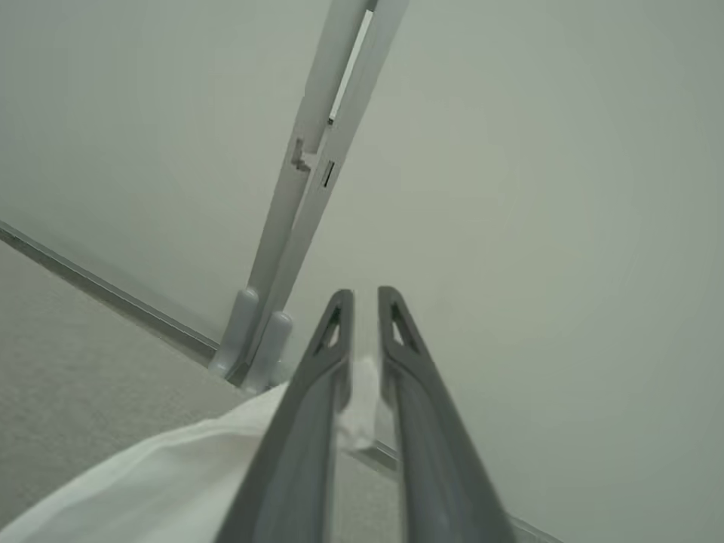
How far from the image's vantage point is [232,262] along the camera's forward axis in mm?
605

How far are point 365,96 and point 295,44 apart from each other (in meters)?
0.109

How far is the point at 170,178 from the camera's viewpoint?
571mm

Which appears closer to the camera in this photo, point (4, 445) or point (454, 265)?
point (4, 445)

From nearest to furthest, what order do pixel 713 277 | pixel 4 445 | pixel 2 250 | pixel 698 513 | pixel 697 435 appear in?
pixel 4 445
pixel 2 250
pixel 713 277
pixel 697 435
pixel 698 513

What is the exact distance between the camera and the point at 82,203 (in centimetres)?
64.4

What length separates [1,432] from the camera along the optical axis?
0.215 m

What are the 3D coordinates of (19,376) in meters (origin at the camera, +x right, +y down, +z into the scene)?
(-0.239, 0.074, 0.246)

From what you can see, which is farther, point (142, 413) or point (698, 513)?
point (698, 513)

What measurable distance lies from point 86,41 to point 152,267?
0.360 m

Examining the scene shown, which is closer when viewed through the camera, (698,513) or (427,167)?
(427,167)

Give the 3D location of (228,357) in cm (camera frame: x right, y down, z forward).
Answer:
(-24.2, 15.7, 66.8)

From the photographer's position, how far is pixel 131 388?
28.0 cm

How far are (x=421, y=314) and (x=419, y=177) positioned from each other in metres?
0.191

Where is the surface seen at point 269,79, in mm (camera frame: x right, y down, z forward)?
(-117, -244, 466)

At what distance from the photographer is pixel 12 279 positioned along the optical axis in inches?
12.36

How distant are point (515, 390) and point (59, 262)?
843 mm

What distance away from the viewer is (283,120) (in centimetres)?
48.4

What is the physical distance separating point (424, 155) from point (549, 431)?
44.0cm

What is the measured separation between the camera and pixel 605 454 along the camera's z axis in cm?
54.4

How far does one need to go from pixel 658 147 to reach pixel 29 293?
61.2cm

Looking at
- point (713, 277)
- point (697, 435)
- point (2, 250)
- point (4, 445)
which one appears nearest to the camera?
point (4, 445)

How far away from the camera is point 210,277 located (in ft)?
2.069
